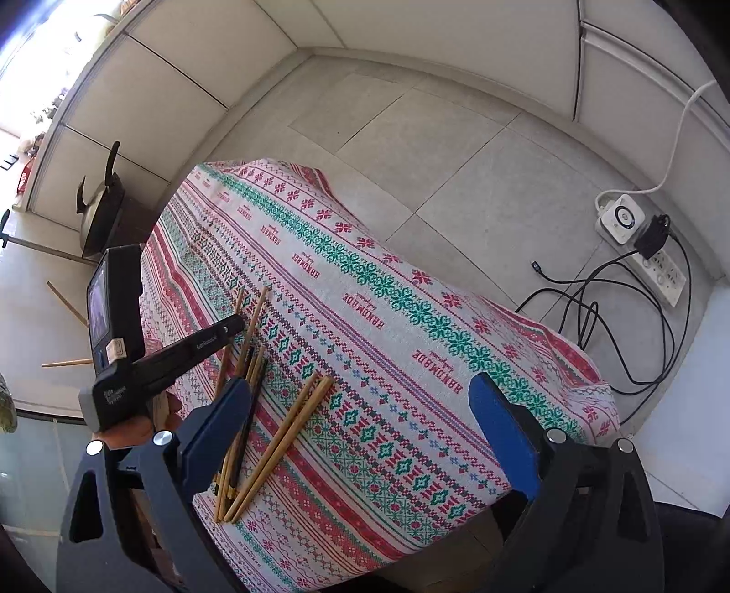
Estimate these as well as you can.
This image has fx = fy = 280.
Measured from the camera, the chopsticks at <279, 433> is 22 cm away.
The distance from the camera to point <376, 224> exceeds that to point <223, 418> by 45 cm.
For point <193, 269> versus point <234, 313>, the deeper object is point <193, 269>.
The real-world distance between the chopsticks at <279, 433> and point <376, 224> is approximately 43 cm.
